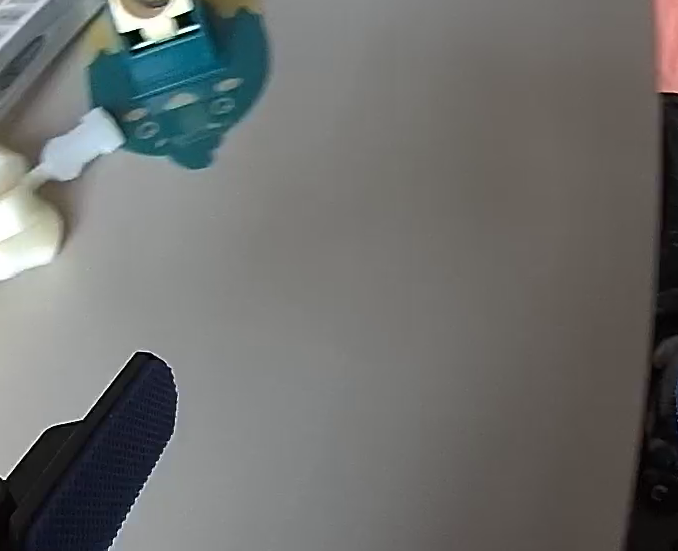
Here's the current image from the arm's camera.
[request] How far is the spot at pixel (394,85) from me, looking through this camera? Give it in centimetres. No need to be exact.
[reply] I'd say 23 cm.
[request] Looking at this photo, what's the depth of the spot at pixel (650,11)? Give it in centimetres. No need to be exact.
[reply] Close to 23 cm.
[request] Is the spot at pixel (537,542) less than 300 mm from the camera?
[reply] yep
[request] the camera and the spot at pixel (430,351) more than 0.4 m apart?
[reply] nope
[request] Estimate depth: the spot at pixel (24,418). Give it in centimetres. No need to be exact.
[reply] Approximately 18 cm.
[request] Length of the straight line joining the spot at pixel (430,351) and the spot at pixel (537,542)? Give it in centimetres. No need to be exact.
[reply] roughly 7 cm
